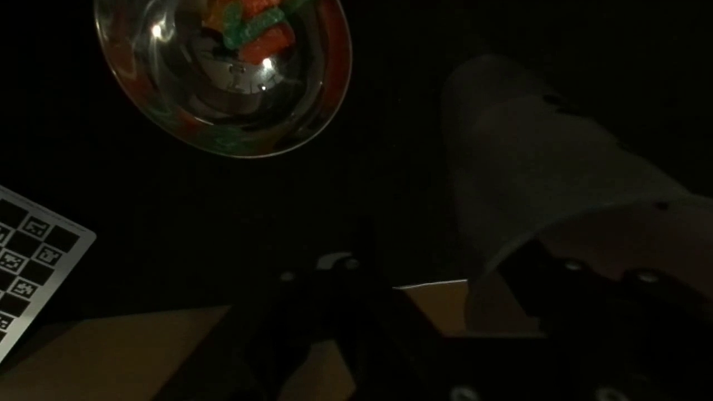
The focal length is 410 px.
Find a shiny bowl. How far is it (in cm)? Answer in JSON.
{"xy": [222, 111], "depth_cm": 23.3}
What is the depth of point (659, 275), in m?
0.117
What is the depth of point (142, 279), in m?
0.386
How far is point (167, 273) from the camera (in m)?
0.381
